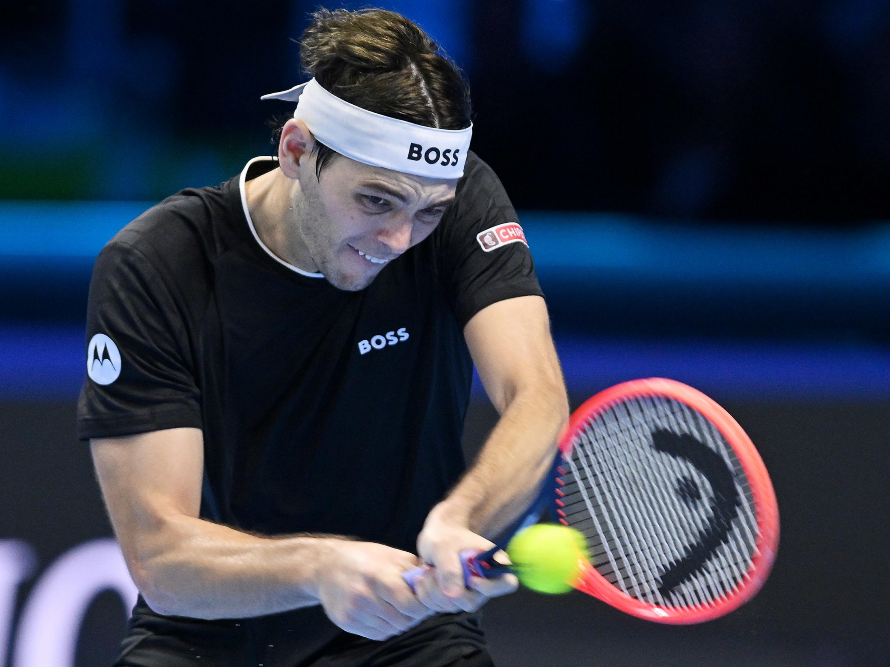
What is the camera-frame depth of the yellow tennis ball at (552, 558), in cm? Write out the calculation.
Opposite edges: (507, 552), (588, 553)
Real size parallel to the image plane ≈ 8.0 cm
Size in pixels = √((588 − 507)² + (553 − 552)²) = 81 px
Focal length ≈ 10780 px
Depth = focal length × real size ÷ size in pixels = 10780 × 8.0 ÷ 81 = 1064.7 cm
